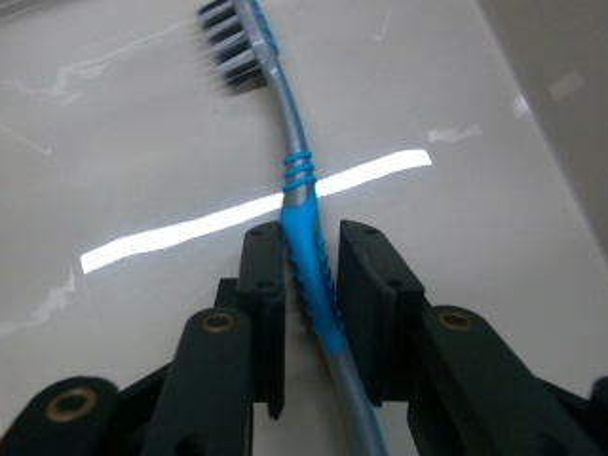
toothbrush position in the image	x=304, y=236
range to the surface at x=29, y=94	12.2 centimetres
